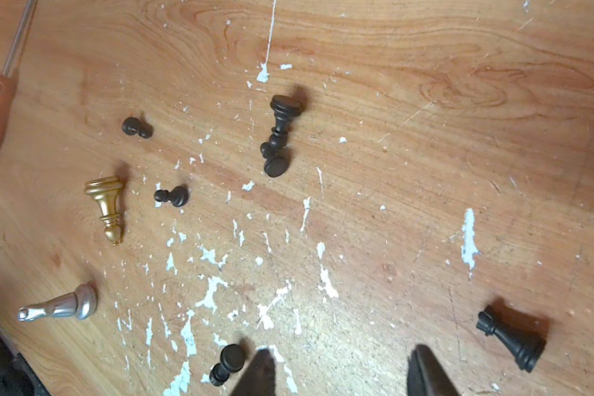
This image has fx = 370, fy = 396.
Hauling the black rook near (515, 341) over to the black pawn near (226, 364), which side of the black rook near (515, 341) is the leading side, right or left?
left
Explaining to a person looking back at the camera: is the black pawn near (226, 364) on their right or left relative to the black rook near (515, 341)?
right
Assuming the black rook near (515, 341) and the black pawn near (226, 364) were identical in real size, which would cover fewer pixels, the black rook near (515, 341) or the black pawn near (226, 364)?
the black pawn
